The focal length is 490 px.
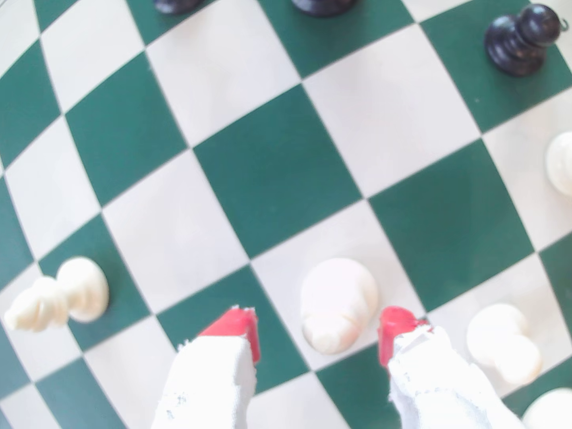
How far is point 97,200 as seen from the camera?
140 millimetres

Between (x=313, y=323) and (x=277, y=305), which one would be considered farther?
(x=277, y=305)

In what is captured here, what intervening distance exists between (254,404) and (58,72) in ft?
0.41

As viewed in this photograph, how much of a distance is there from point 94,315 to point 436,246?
0.339ft

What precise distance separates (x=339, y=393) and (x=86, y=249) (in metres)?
0.09

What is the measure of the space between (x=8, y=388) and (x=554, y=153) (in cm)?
21.4

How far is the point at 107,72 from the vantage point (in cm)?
13.7

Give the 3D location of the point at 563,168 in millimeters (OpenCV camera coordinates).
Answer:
(72, -13, 111)

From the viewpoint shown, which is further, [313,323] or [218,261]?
[218,261]

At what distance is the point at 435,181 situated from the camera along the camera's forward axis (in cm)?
12.3

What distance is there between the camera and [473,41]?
0.389 ft

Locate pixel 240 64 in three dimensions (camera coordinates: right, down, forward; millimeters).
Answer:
(-13, -41, 130)

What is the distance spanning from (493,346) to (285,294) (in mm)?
57

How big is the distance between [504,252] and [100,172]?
0.12 meters

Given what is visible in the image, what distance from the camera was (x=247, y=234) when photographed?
0.13 m

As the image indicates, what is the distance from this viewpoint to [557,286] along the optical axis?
0.391 feet

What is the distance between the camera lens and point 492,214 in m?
0.12

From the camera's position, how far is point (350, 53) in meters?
0.12

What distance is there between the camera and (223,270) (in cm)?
13.5

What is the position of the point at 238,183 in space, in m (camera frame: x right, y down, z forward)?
(-0.013, -0.008, 0.132)

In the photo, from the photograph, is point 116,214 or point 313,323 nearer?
point 313,323
